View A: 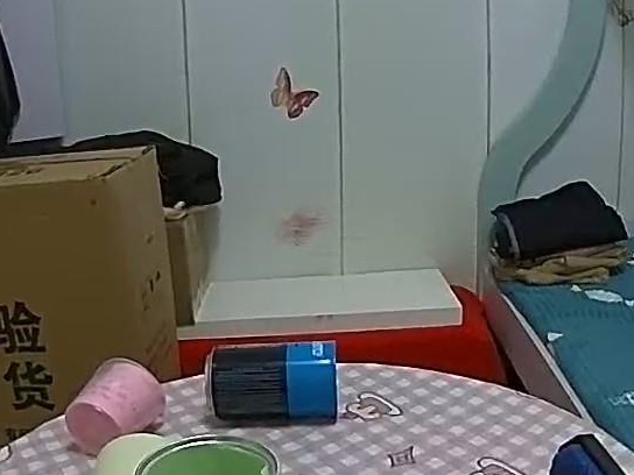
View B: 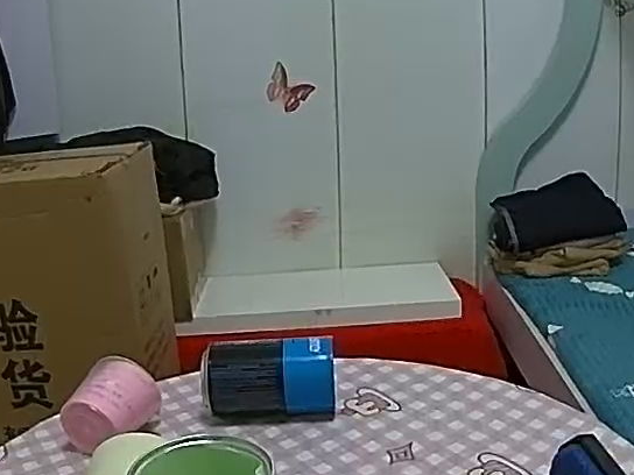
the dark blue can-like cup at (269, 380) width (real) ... 7.0 cm
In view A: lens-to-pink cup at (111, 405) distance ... 57.2 cm
